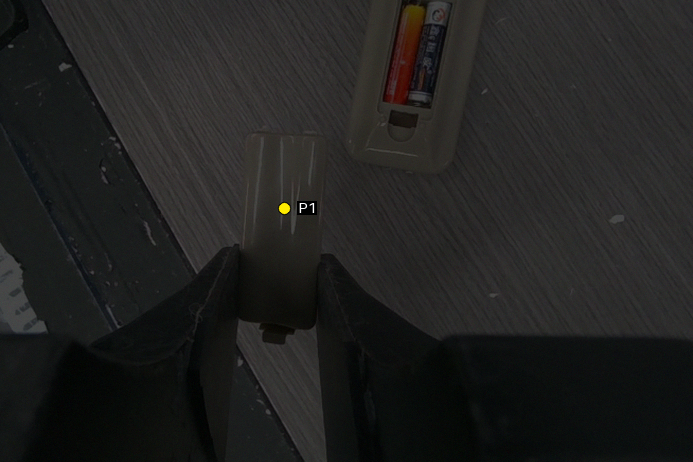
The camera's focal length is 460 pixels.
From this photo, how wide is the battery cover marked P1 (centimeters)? 2.2
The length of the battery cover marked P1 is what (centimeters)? 5.4
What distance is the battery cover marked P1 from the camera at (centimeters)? 13.2
